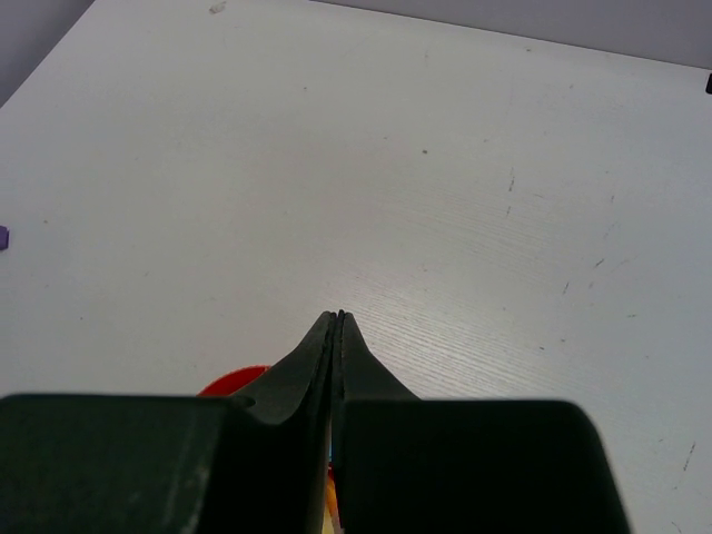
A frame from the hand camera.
Q: For this image, is the camera closer to the point at [586, 411] or not, when compared with the point at [553, 216]? Answer yes or no.
A: yes
Q: Let me know the depth of the point at [0, 339].
A: 540 millimetres
Q: Do you think the point at [504, 255] or the point at [431, 142] is closer to the camera?
A: the point at [504, 255]
